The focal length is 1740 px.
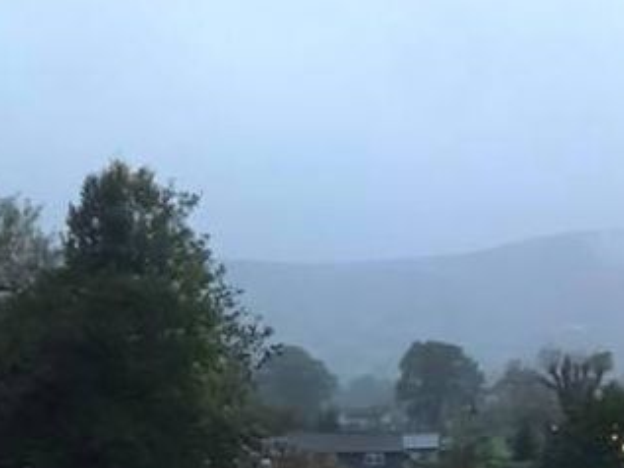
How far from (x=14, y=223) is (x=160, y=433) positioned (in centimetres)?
963

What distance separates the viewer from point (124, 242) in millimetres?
44401

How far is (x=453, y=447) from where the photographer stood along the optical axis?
42.6 m

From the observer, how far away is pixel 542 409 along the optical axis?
65.5 meters

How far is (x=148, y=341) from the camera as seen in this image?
39.6 meters

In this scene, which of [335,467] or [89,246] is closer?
[89,246]

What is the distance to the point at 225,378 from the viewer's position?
43.4 m

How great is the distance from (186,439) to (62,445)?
2782 millimetres

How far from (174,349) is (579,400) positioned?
9190 millimetres

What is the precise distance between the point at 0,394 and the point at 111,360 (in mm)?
2736

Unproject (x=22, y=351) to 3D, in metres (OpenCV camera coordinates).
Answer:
(-6.58, 2.67, 39.56)

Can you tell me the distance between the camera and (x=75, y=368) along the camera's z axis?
3933 cm

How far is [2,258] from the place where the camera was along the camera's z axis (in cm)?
4513

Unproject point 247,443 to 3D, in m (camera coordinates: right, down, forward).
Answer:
(-1.60, 5.15, 42.82)

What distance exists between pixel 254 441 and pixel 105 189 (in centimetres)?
756

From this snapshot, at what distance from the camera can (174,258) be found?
45138 mm

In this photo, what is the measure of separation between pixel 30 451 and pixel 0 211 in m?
8.57

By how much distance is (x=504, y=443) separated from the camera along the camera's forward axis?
187 ft

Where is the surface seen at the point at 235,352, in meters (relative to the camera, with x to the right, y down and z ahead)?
(-2.08, 3.23, 47.25)
